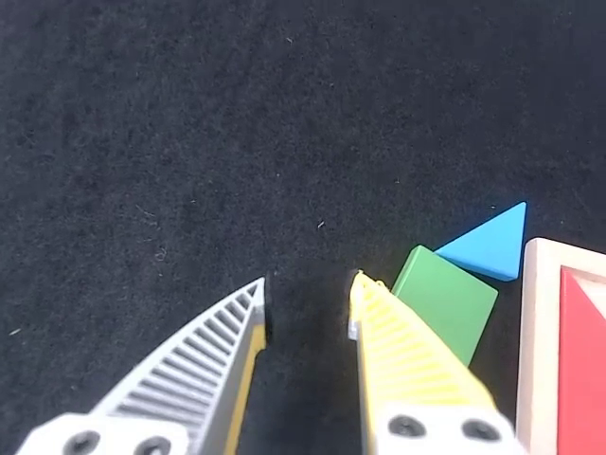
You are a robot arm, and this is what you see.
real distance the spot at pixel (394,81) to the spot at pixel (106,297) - 15.3 cm.
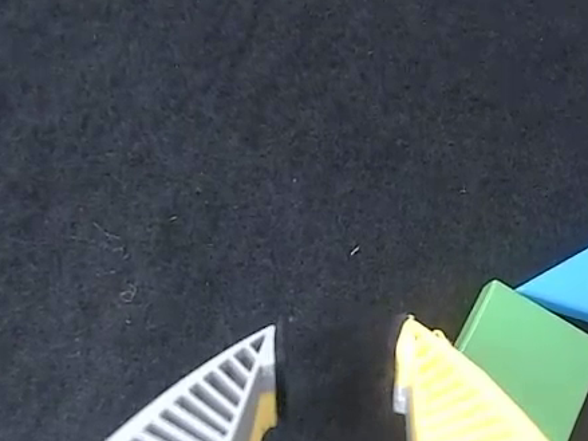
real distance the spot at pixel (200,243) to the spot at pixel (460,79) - 9.8 cm.
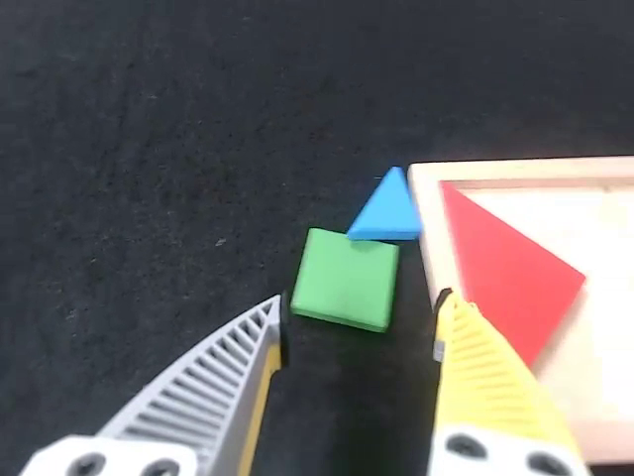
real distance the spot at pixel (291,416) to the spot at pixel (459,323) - 7.2 cm.
